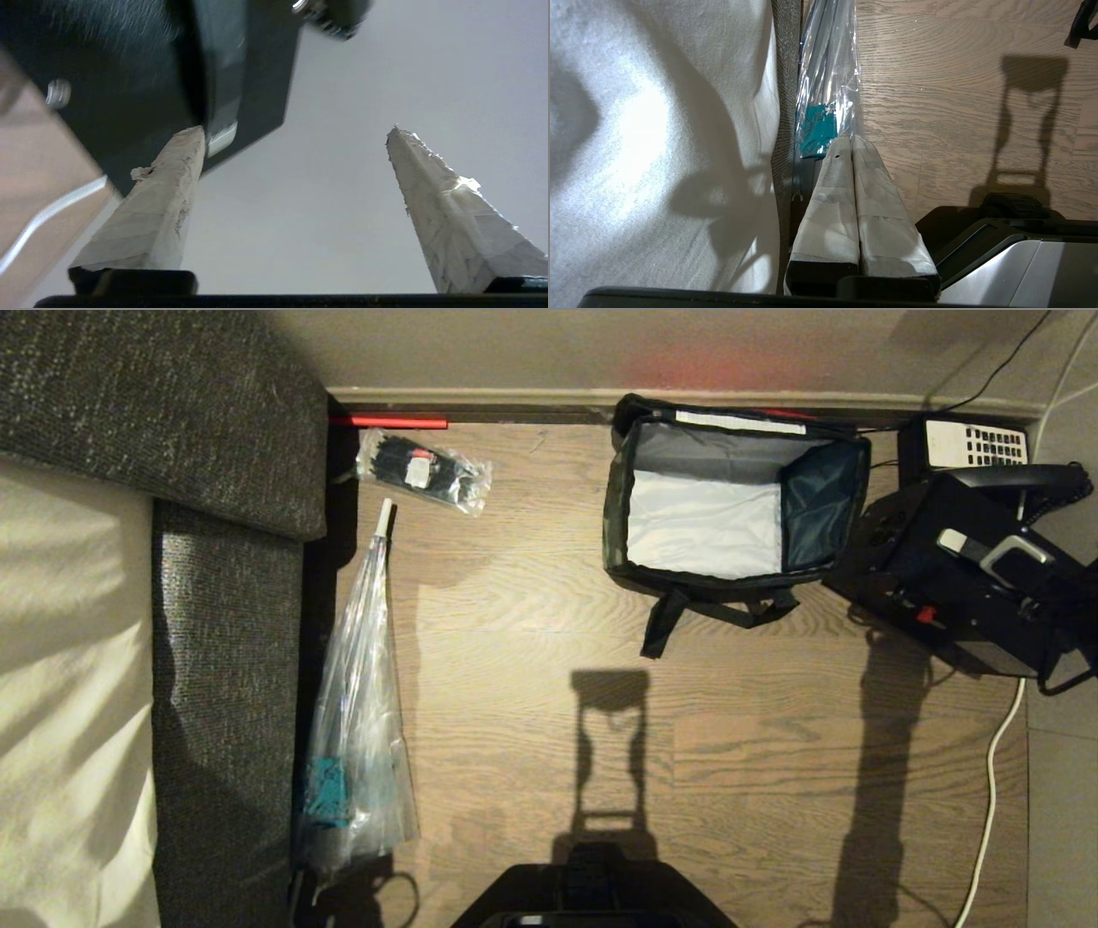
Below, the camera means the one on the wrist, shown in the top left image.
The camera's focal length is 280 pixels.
In this image, the depth of the spot at (42, 120) is roughly 10.2 inches.
The distance of the spot at (42, 141) from the spot at (106, 193) is about 5.1 inches.
The spot at (24, 125) lies at a distance from the spot at (64, 240) of about 7.9 inches.
